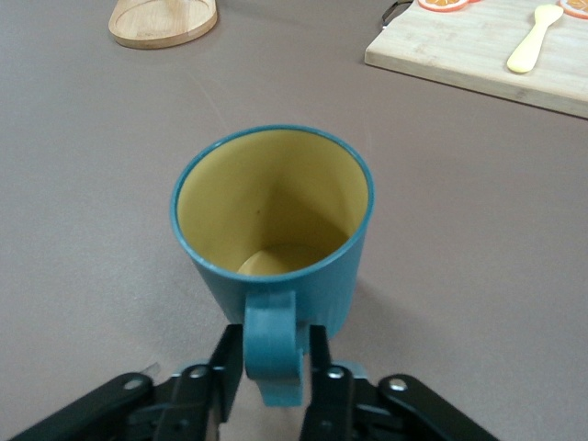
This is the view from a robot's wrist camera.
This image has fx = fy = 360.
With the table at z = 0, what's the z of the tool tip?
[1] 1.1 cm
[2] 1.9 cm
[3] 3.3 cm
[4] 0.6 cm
[3] 3.3 cm
